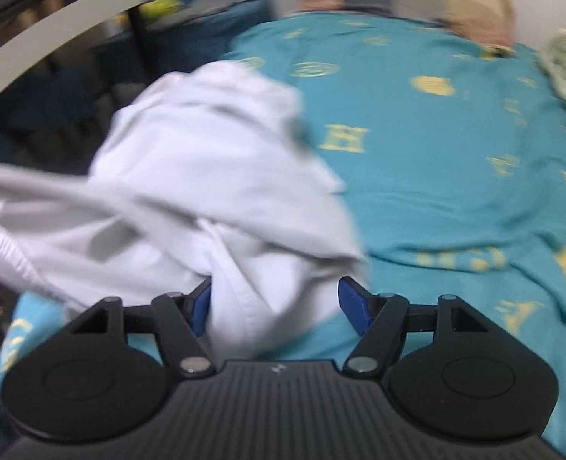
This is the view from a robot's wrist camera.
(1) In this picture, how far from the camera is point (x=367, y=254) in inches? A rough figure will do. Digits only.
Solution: 9
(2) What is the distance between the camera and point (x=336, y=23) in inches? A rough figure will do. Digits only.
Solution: 23
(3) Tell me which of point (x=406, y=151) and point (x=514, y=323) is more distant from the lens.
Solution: point (x=406, y=151)
